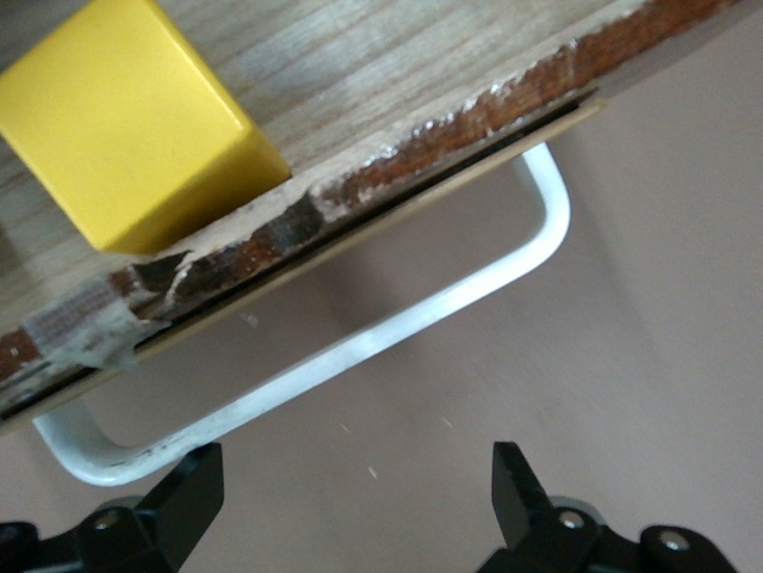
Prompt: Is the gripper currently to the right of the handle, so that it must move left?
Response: yes

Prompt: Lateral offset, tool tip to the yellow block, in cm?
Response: left: 5.7

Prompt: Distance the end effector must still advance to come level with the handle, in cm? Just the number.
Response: 0.7

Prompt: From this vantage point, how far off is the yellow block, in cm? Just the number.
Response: 11.6

